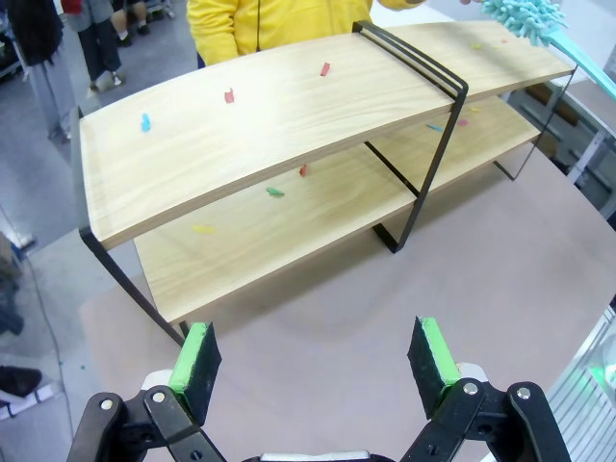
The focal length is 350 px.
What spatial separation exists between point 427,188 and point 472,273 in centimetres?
24.0

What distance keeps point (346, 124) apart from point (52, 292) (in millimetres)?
1621

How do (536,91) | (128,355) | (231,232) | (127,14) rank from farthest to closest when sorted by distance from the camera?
(127,14)
(536,91)
(128,355)
(231,232)

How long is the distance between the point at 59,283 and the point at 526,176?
1.87 m

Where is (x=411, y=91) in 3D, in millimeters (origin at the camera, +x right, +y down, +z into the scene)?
(122, -170, 376)

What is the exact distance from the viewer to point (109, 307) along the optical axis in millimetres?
579

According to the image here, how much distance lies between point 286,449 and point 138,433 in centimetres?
46.3

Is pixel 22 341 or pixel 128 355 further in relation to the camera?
pixel 22 341

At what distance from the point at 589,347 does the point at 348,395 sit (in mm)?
577

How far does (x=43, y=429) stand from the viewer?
3.170 feet

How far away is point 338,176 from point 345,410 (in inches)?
14.49

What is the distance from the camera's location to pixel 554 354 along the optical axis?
52.7cm

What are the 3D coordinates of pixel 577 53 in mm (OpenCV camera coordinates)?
(363, -246, 317)

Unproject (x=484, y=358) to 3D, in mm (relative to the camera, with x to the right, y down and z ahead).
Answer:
(311, 215, 534)

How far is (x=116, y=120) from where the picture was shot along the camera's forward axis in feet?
1.14

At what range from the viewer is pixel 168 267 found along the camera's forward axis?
1.478ft

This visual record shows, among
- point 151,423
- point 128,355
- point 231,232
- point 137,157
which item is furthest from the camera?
point 128,355

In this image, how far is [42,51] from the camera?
135.5cm

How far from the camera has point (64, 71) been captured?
1630 mm

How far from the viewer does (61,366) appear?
113.0 centimetres

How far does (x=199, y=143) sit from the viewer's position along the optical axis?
1.049ft

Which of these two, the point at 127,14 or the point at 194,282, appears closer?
the point at 194,282

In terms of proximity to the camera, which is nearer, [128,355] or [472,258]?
[128,355]
